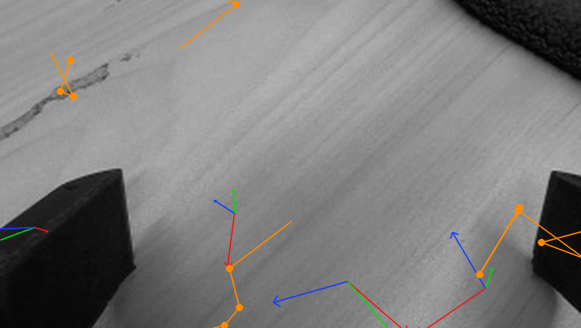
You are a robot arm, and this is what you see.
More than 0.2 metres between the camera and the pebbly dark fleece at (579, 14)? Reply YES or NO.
NO.
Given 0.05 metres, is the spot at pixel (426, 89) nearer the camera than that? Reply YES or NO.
NO.
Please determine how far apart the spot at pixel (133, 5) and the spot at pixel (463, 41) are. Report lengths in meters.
0.105
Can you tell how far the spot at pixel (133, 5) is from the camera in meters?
0.134
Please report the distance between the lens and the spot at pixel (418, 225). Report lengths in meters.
0.101
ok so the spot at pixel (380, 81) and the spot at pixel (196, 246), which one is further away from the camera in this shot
spot at pixel (380, 81)
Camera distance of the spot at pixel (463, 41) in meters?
0.126
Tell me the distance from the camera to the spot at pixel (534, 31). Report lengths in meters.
0.122
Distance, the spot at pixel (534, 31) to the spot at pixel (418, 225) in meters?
0.071
